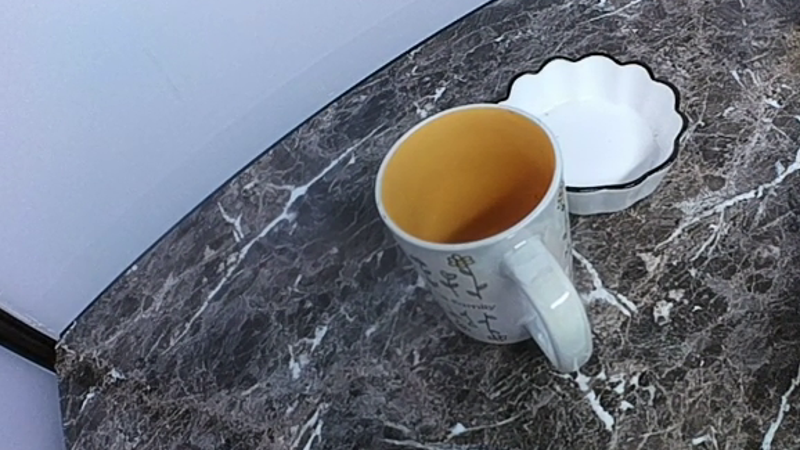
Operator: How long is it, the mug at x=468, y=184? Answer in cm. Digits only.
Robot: 13.3
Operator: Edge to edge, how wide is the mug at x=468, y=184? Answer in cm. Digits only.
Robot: 7.6
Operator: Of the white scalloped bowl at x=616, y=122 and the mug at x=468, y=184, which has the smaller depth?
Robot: mug
